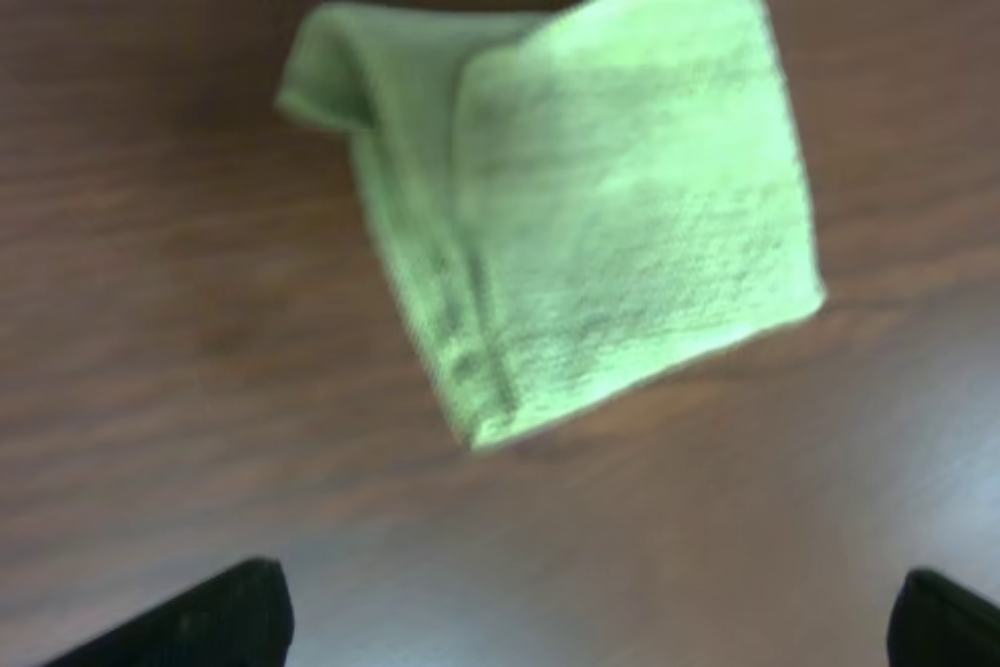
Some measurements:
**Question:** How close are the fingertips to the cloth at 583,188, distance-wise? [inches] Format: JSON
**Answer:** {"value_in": 5.3}

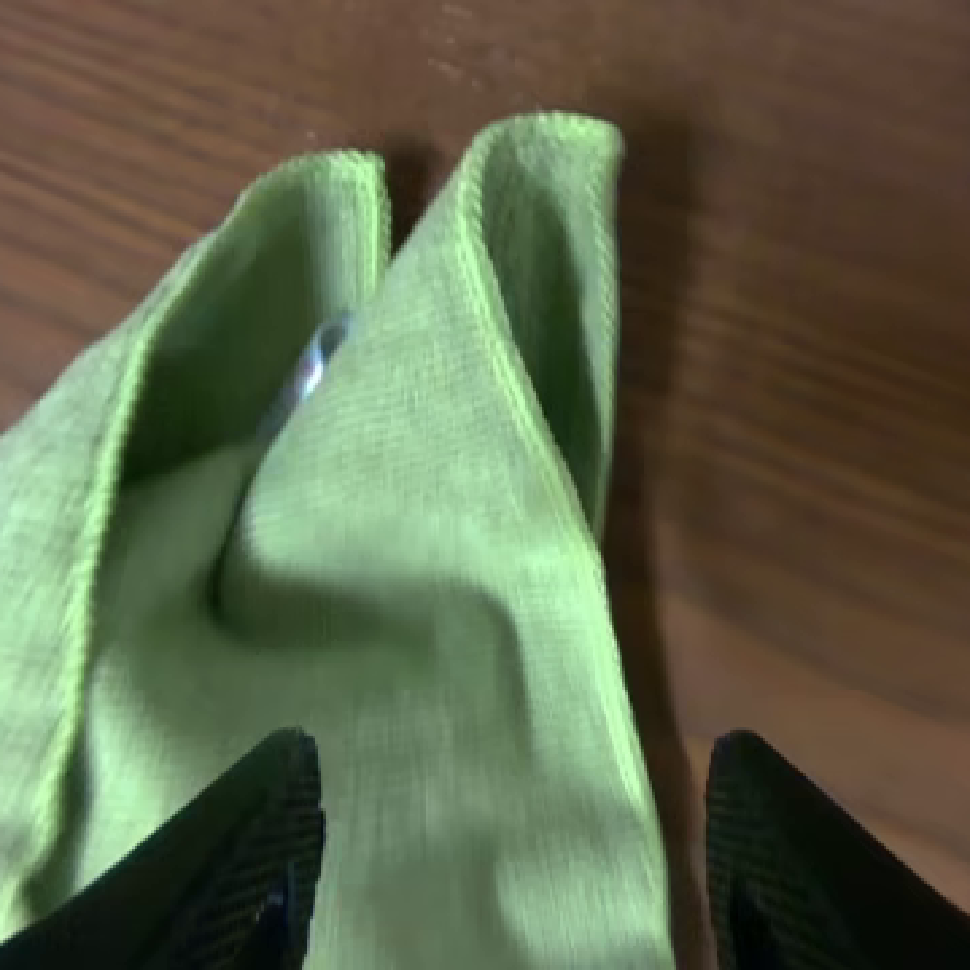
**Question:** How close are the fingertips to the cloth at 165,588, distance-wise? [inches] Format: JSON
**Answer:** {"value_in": 3.8}

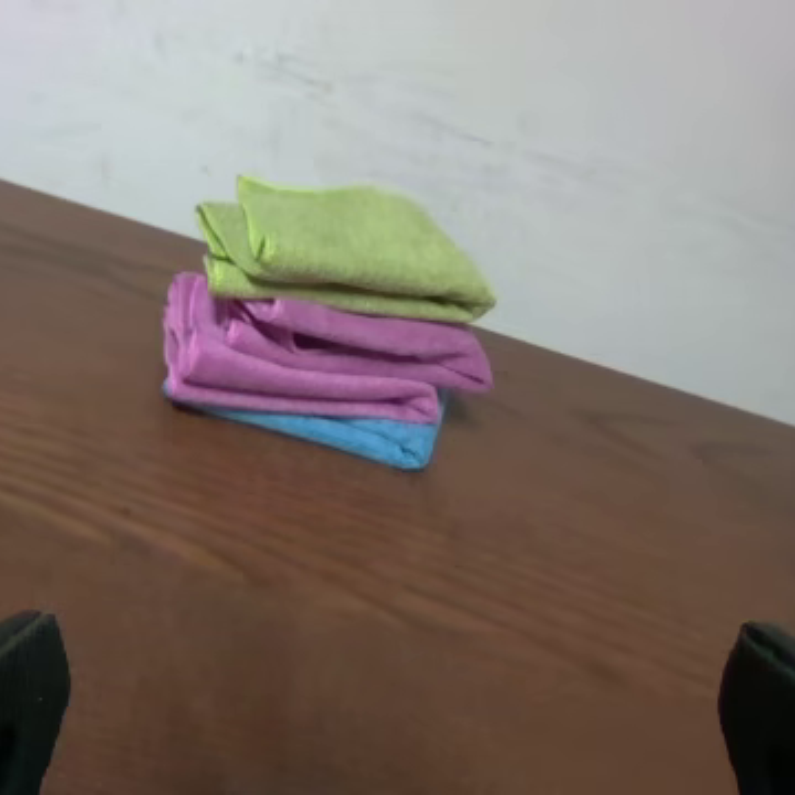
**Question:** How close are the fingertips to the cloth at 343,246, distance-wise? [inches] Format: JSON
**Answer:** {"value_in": 12.5}

